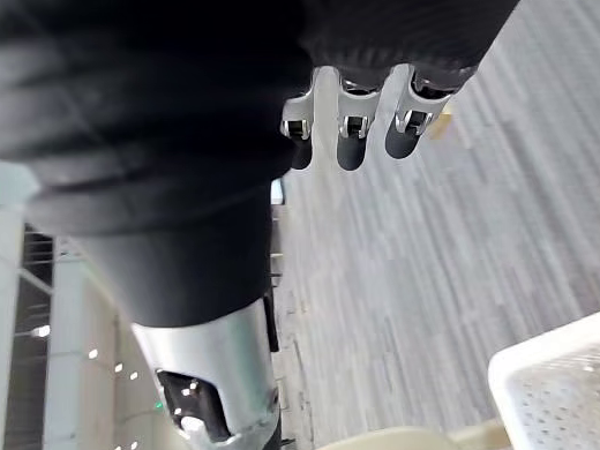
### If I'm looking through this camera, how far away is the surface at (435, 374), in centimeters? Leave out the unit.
123.4

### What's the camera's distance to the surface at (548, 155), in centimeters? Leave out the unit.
78.3

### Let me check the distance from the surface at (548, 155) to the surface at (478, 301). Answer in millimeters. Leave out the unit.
447

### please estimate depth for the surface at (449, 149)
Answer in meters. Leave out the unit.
1.081

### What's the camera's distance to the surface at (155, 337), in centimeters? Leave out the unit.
6.5

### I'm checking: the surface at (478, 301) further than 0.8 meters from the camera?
yes

